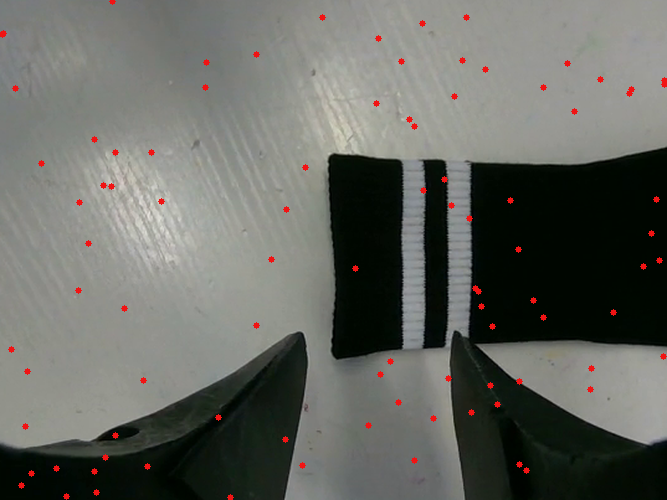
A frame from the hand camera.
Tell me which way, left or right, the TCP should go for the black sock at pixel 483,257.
right

